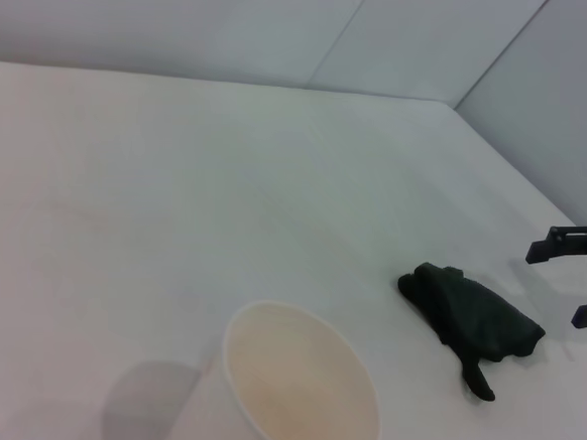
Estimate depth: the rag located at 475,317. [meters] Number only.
0.48
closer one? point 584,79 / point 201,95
point 201,95
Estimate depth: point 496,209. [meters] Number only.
0.73
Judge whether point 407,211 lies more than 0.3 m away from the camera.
yes
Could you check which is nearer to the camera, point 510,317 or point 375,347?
point 375,347
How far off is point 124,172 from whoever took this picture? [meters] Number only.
0.40
